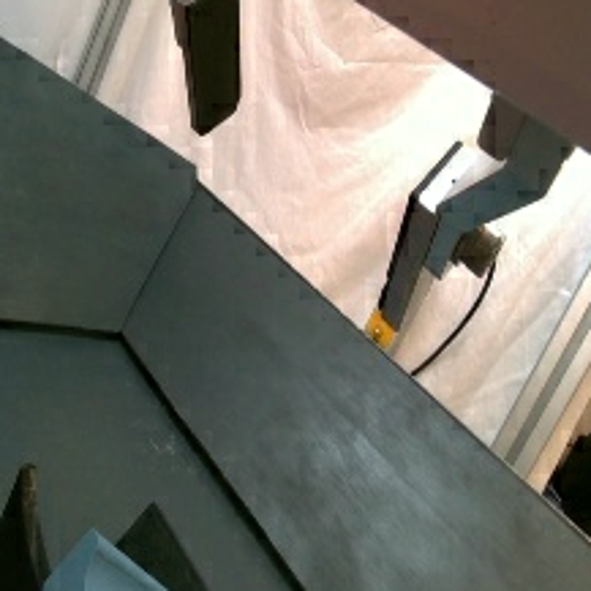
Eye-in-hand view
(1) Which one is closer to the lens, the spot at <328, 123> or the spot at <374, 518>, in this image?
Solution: the spot at <374, 518>
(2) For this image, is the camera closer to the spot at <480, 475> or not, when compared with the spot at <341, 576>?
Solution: no
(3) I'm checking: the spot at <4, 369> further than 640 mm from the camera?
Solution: no
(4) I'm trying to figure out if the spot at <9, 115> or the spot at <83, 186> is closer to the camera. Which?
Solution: the spot at <9, 115>
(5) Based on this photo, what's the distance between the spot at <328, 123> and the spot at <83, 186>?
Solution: approximately 370 mm
